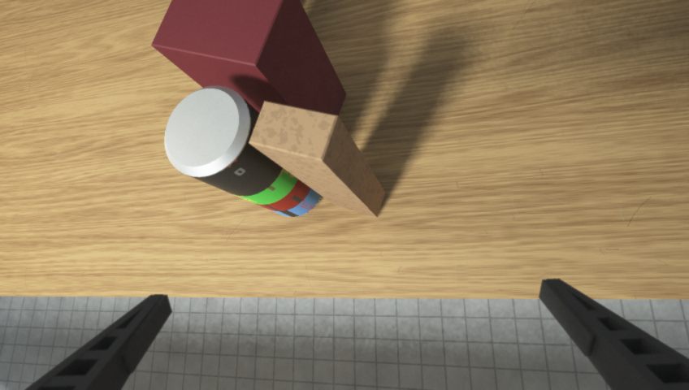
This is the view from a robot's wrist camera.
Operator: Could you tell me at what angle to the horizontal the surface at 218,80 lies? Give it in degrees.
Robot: 90
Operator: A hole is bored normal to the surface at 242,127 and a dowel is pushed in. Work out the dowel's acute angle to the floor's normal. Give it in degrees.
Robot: 44
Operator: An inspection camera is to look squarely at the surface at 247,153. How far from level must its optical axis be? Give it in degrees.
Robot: 0
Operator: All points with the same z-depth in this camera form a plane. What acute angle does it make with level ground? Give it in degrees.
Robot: 20
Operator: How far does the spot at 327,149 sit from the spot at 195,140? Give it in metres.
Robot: 0.08
